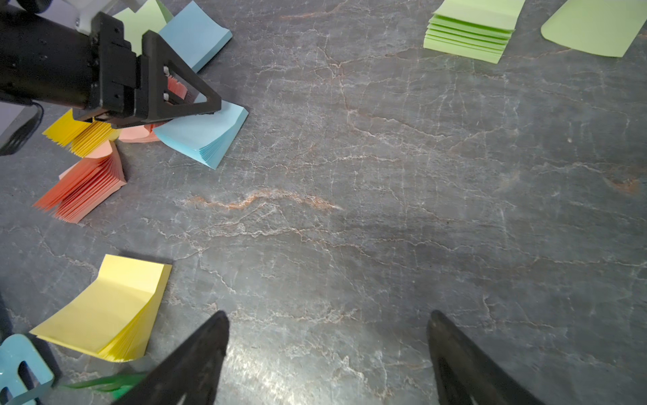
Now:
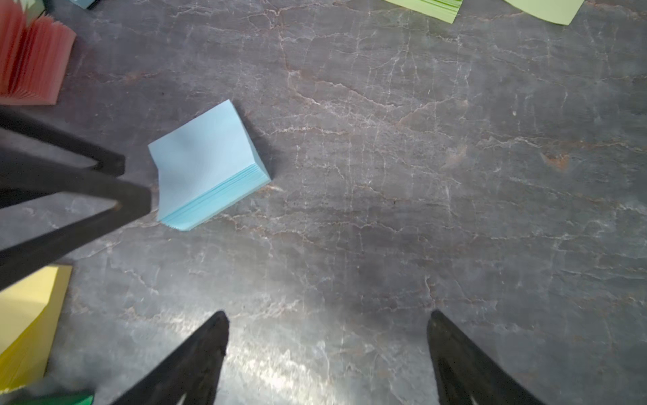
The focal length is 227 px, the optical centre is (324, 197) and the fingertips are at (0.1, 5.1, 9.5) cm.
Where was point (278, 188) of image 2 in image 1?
[338, 207]
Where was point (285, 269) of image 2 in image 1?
[344, 279]
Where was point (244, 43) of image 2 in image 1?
[311, 90]
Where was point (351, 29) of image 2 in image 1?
[401, 74]
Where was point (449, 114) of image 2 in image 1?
[499, 142]
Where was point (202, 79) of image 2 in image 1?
[277, 119]
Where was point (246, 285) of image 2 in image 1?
[309, 291]
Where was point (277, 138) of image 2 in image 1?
[338, 165]
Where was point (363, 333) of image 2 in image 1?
[420, 348]
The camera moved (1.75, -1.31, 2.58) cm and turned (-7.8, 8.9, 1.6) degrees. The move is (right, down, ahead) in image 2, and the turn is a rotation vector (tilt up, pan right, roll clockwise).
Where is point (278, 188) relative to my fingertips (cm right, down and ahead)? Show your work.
In image 1: (338, 207)
Lens distortion: small
With the camera's turn undone = (338, 207) rotated by (7.8, -8.9, -1.6) degrees = (302, 176)
Parallax in x = 302 - 278 = 24 px
Pixels from centre = 302 - 324 = -22 px
Depth = (focal length * move right - pixels from centre * move ahead) / parallax = (227 * 1.75 - (-22) * 2.58) / 24 = (397.25 - (-56.76)) / 24 = 454.01 / 24 = 18.9 cm
Right of the camera = (x - centre x) * depth / focal length = (278 - 324) * 18.9 / 227 = -3.8 cm
Down from the camera = (y - centre y) * depth / focal length = (188 - 197) * 18.9 / 227 = -0.7 cm
From the fingertips = (right, down, depth) - fingertips = (-3.8, -0.7, 18.9) - (0.1, 5.1, 9.5) = (-3.9, -5.8, 9.4) cm
Would the fingertips close on that exact spot? no
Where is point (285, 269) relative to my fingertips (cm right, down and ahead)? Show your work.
In image 1: (344, 279)
Lens distortion: small
With the camera's turn undone = (344, 279) rotated by (7.8, -8.9, -1.6) degrees = (310, 245)
Parallax in x = 310 - 285 = 25 px
Pixels from centre = 310 - 324 = -14 px
Depth = (focal length * move right - pixels from centre * move ahead) / parallax = (227 * 1.75 - (-14) * 2.58) / 25 = (397.25 - (-36.12)) / 25 = 433.37 / 25 = 17.3 cm
Right of the camera: about -3.0 cm
Down from the camera: about 5.1 cm
From the fingertips = (right, down, depth) - fingertips = (-3.0, 5.1, 17.3) - (0.1, 5.1, 9.5) = (-3.1, 0.0, 7.8) cm
Would the fingertips close on that exact spot? no
